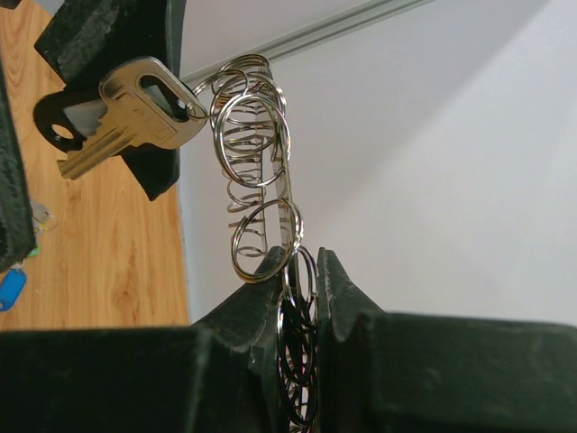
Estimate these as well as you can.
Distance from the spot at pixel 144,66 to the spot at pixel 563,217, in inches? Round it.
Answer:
about 26 inches
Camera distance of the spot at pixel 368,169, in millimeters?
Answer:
about 697 millimeters
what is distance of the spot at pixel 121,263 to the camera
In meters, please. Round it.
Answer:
about 0.60 meters
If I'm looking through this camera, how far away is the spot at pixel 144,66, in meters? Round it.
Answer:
about 0.14 meters
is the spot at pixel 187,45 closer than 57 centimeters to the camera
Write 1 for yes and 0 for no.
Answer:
0
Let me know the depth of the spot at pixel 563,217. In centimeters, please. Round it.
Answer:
about 58 centimeters
